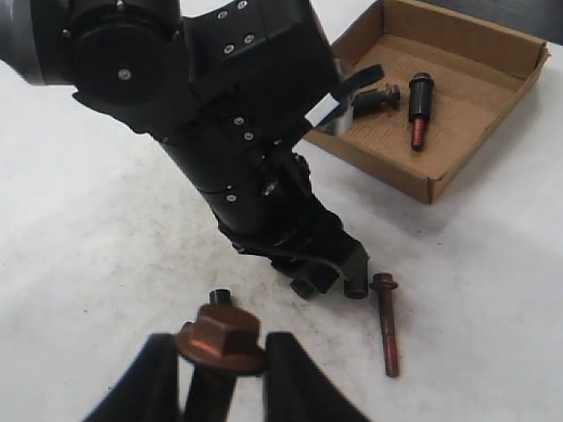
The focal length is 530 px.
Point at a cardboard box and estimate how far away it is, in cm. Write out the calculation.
Position in the image: (483, 42)
Opposite edges: (375, 177), (460, 14)
Span in pixels = √((460 − 375)² + (177 − 14)²) = 184 px
Actual span ≈ 16.2 cm
Distance = focal length × actual span ÷ span in pixels = 530 × 16.2 ÷ 184 = 46.7 cm
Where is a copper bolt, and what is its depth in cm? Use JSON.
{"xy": [219, 336], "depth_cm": 11.0}
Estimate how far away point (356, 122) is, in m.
0.49
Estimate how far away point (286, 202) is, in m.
0.35
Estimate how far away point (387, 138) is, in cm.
47.3
